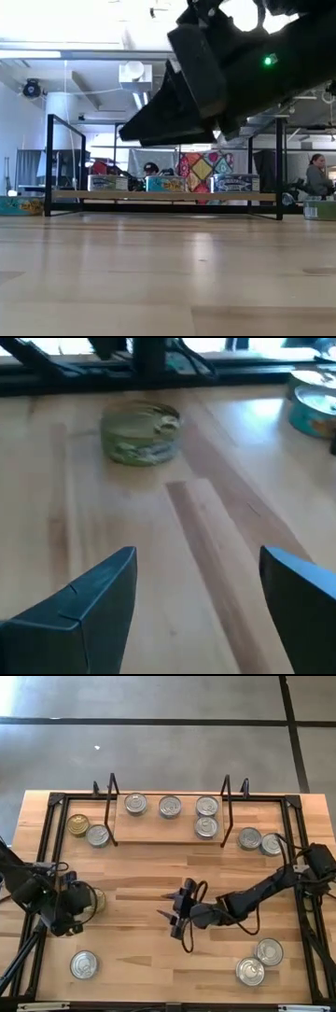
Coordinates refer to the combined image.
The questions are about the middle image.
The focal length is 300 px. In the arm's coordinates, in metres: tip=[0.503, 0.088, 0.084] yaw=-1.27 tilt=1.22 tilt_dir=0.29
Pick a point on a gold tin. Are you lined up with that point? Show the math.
Gold tin: at (141, 431)
Where the gripper would land if lowered straight down: (185, 663)
Gap right in the image ≈ -0.041 m
Gap up in the image ≈ 0.202 m
Image right, in the arm's axes = (cos(yaw), sin(yaw)) = (cos(-1.27), sin(-1.27)) = (0.296, -0.955)
Image up, in the arm's axes = (-sin(yaw), cos(yaw)) = (0.955, 0.296)
Move = gap right × image right + gap up × image up = -0.041 × (0.296, -0.955) + 0.202 × (0.955, 0.296) = (0.181, 0.099) m
Target = tip + move = (0.503, 0.088) + (0.181, 0.099) = (0.684, 0.187) m
Length of the move = √(0.181² + 0.099²) = 0.206 m
Lined up (within 0.02 m)? 0.206 ≥ 0.02, so no
